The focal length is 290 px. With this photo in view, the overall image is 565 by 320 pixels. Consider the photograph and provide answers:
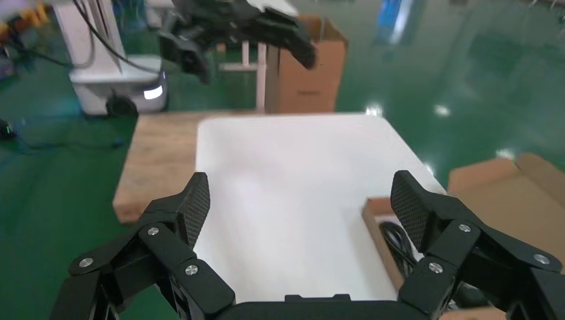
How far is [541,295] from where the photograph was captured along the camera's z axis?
75 mm

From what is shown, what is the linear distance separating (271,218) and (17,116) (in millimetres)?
2483

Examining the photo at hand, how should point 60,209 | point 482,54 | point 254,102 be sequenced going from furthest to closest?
point 482,54 > point 254,102 > point 60,209

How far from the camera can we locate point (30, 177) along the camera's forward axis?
1.638 metres

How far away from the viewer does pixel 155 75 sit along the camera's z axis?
206.7cm

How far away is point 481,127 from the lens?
2244mm

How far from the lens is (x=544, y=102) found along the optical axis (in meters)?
2.562

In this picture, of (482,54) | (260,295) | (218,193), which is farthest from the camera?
(482,54)

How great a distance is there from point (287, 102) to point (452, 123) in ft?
5.394

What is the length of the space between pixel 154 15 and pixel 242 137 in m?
3.941

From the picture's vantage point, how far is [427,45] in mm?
3549

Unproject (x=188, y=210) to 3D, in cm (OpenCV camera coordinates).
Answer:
(-4.0, 2.0, 12.1)

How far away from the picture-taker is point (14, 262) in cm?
125.8

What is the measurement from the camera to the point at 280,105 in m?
1.289

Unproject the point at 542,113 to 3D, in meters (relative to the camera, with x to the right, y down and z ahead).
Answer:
(2.167, -0.418, 2.420)

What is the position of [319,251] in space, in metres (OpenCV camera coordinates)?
(0.066, 0.166, 0.547)

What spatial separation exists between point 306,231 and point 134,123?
1.907m

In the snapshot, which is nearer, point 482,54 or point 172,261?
point 172,261

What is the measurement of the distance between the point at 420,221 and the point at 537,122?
297.7cm

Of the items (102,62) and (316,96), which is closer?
(316,96)

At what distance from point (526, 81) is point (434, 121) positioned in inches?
56.86

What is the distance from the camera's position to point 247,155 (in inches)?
29.23

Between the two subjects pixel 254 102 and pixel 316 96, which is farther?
pixel 254 102
